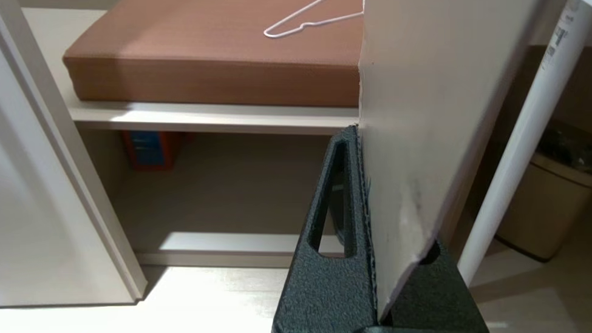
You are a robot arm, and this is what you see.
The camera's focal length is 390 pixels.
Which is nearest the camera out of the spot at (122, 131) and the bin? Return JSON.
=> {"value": "bin"}
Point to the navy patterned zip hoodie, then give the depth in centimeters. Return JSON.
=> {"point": null, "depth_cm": null}
